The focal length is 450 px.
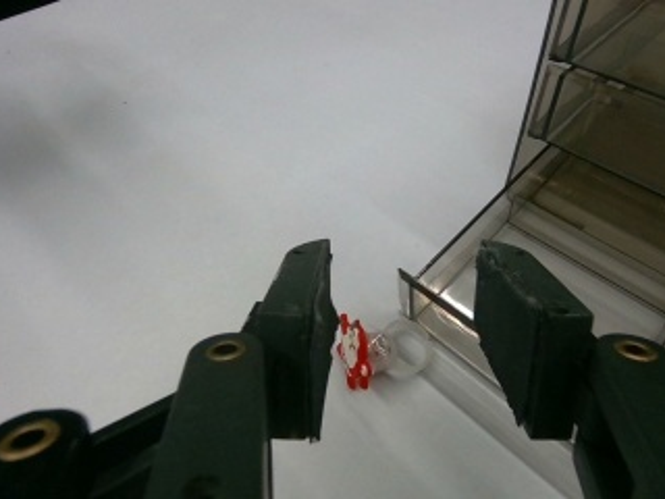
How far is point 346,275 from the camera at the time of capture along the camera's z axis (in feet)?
0.630

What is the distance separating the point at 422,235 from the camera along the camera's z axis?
7.90 inches

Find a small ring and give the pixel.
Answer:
(400, 348)

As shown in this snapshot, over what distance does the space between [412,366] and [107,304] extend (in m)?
0.130

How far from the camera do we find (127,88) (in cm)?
30.7

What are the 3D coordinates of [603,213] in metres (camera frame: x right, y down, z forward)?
(0.122, -0.016, 0.194)

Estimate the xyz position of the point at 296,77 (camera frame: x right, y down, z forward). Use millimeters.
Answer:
(-23, -111, 294)

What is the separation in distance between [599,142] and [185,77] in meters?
0.257

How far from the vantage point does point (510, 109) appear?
25.1cm

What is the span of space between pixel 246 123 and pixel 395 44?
12.3 centimetres

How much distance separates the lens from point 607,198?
0.198 m

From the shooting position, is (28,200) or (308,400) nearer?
(308,400)

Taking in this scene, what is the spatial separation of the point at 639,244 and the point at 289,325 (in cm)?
17.5

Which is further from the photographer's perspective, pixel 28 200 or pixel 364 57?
pixel 364 57

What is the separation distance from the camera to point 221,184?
0.237 meters

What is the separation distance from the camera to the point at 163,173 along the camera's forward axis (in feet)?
0.811

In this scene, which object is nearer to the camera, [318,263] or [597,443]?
[597,443]

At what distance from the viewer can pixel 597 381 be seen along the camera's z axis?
0.062 m
